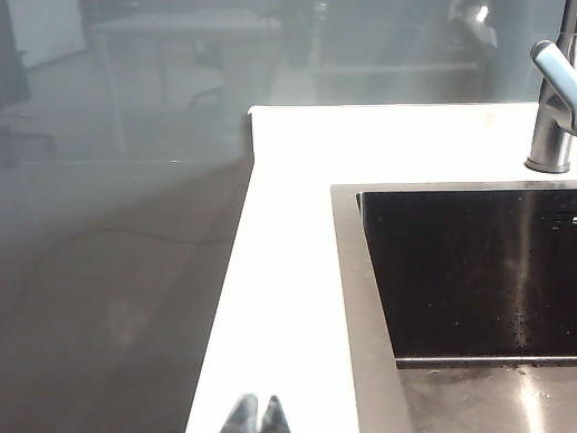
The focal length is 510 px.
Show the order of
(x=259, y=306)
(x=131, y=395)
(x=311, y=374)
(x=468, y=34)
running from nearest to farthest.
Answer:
(x=311, y=374) → (x=259, y=306) → (x=468, y=34) → (x=131, y=395)

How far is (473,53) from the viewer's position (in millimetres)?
580

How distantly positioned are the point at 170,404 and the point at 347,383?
0.602 meters

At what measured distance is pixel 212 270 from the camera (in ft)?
2.267

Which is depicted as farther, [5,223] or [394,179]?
[5,223]

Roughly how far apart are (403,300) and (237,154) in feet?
0.872

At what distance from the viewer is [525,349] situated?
0.558 metres

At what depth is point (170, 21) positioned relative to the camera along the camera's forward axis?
1.861ft

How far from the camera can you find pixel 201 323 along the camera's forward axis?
0.725 m

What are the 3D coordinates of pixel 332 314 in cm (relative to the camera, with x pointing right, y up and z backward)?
(2.7, -6.0, -31.1)

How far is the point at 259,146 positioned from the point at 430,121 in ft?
0.677

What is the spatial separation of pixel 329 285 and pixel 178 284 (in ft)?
1.320

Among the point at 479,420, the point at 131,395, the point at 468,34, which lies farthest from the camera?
the point at 131,395

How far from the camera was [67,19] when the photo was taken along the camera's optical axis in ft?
1.860

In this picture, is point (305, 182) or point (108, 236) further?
point (108, 236)

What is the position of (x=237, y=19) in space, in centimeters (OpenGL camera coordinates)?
(-5.7, 21.9, -56.6)

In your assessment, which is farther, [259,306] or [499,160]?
[499,160]

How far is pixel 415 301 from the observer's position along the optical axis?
0.535m

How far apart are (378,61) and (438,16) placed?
0.265ft

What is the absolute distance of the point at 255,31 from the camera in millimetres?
571

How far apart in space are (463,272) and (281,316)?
0.280 metres

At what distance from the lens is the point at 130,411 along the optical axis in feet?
2.586

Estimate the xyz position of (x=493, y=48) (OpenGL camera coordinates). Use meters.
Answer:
(0.238, 0.195, -0.578)
